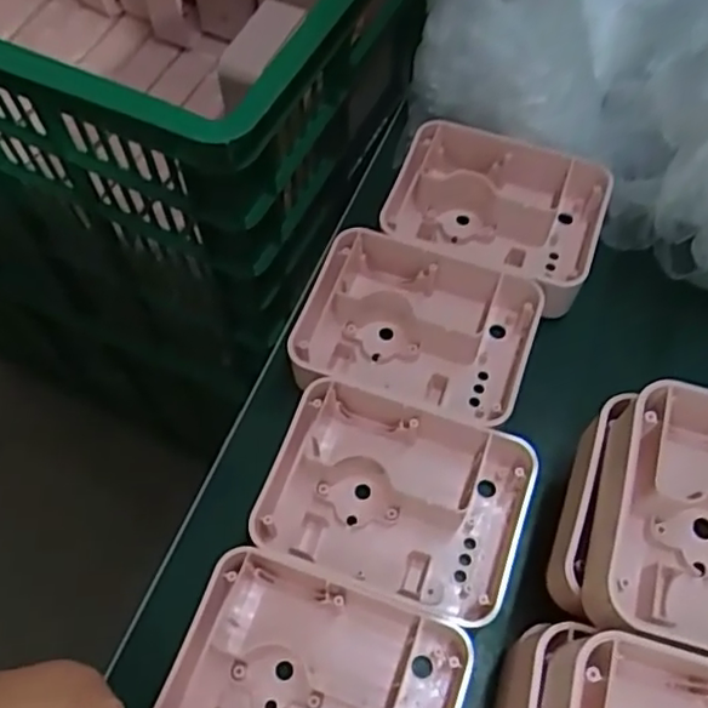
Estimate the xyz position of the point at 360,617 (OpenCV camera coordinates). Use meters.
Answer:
(0.003, 0.134, 0.376)

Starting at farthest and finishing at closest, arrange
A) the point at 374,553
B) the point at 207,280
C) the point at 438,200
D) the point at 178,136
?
the point at 207,280 → the point at 438,200 → the point at 178,136 → the point at 374,553

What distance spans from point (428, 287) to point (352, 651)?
215 millimetres

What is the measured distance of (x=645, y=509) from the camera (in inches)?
12.14

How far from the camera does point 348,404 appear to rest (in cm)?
41.2

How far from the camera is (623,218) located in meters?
0.48

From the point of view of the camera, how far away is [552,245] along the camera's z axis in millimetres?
481

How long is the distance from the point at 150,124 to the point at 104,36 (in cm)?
47.1

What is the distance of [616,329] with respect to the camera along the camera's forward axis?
0.53 metres

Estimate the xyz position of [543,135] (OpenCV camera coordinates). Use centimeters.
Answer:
(12.6, -14.5, 49.0)

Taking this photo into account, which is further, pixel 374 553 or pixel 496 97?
pixel 496 97

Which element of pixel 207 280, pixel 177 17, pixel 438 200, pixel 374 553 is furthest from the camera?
pixel 177 17

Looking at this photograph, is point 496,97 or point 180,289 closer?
point 496,97

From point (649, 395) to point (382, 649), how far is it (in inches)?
7.20

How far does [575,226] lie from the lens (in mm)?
491

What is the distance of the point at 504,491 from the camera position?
40.6 cm

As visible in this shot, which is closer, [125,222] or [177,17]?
[125,222]

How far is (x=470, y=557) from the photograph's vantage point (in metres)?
0.40

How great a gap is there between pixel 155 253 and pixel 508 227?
0.32 m

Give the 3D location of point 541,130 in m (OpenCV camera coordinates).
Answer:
(0.123, -0.147, 0.486)

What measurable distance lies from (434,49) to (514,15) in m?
0.05

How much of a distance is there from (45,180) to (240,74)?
186 mm

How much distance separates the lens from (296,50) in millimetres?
455
